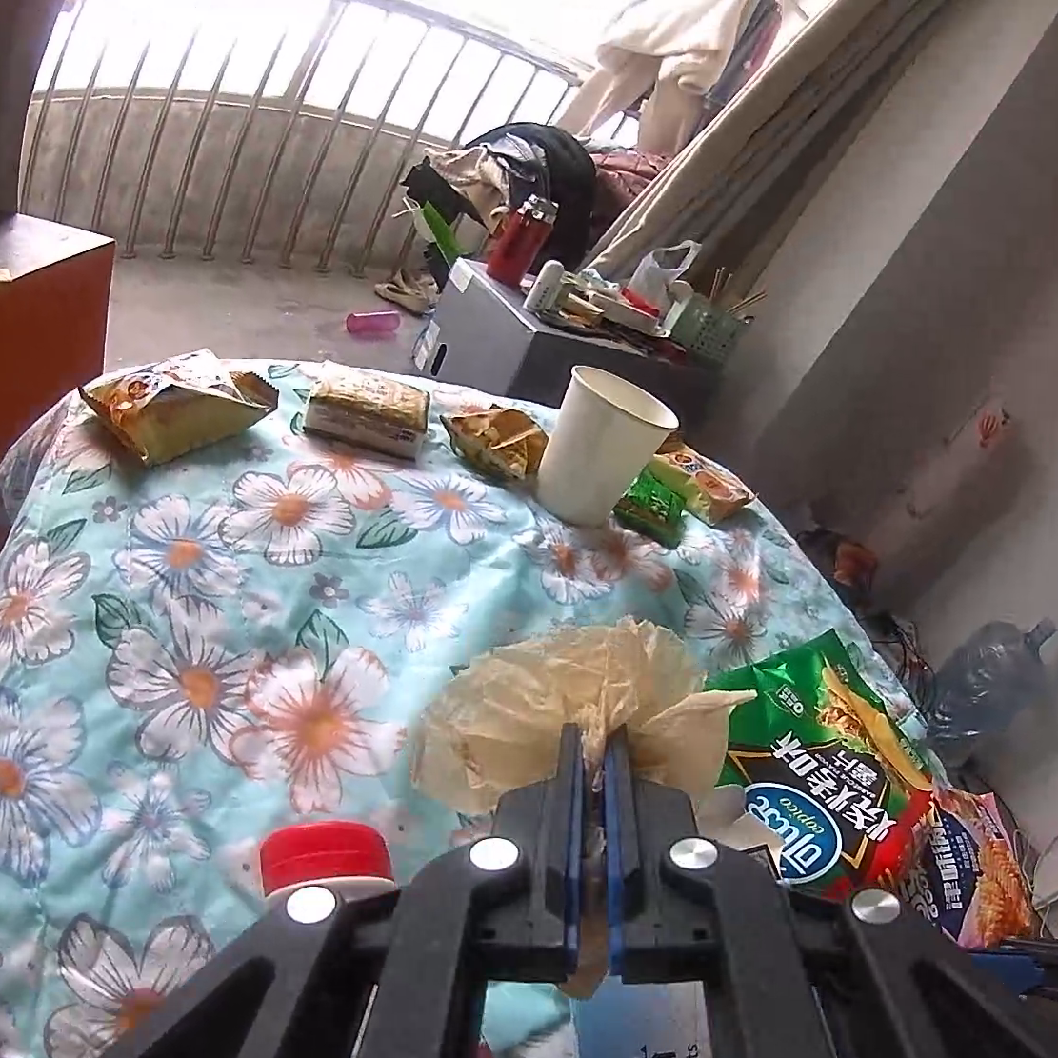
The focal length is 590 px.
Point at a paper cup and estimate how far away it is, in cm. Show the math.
Position in the image: (610, 429)
Edges: (553, 429), (638, 473)
Size in the image = sqrt((638 - 553)**2 + (473 - 429)**2) = 96 px
True size ~ 5.8 cm
Distance = focal length * true size / size in the image = 590 * 5.8 / 96 = 35.6 cm
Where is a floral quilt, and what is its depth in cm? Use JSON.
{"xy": [213, 643], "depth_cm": 19.4}
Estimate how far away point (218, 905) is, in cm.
13.4
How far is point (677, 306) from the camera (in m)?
1.179
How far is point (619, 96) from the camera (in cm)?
152.0
